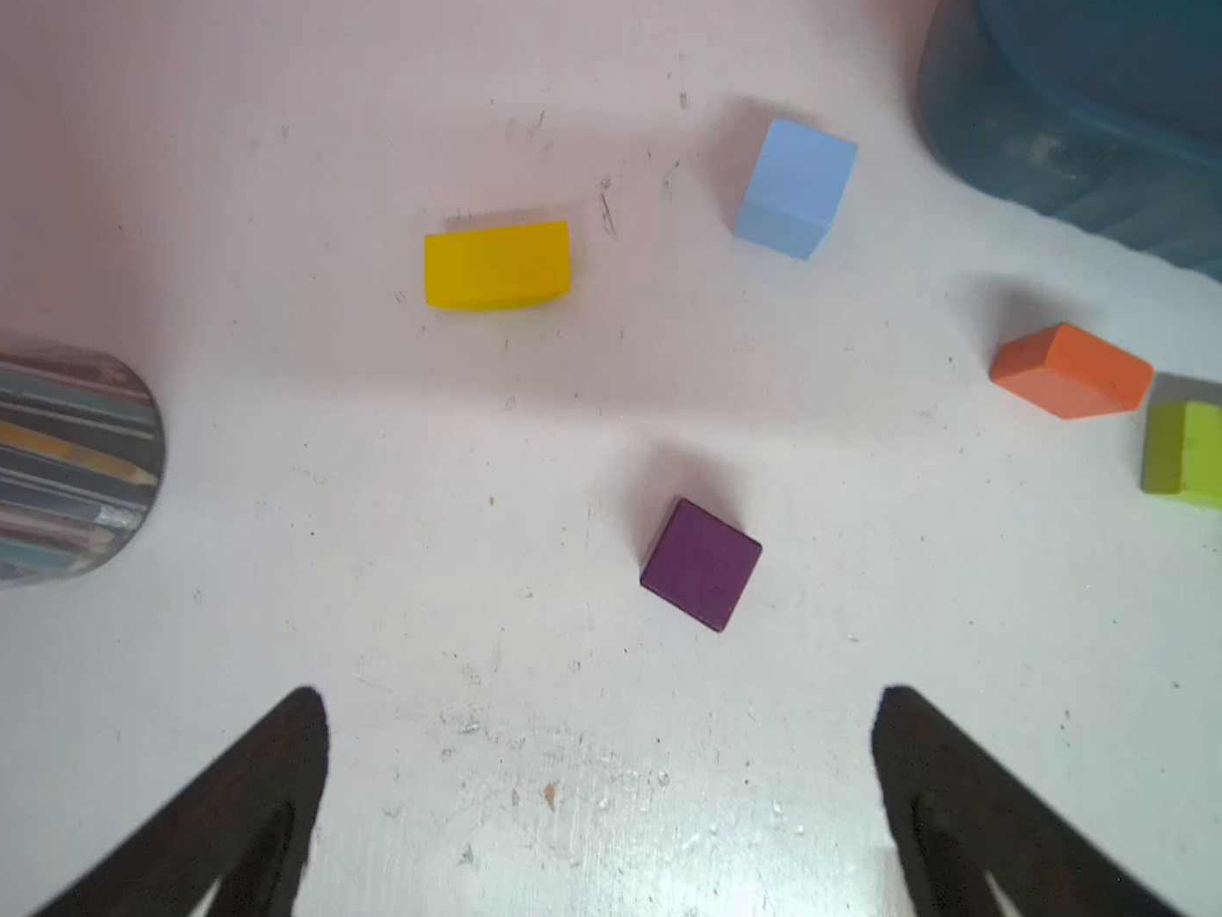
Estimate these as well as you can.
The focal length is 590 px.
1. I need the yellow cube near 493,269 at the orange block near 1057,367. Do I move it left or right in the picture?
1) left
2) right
2)
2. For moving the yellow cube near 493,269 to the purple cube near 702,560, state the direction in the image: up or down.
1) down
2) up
1)
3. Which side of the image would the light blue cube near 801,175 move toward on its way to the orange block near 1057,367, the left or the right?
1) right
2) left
1)
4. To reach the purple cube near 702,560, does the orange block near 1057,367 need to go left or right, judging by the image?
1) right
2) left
2)
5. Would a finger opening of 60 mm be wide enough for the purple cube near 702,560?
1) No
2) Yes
2)
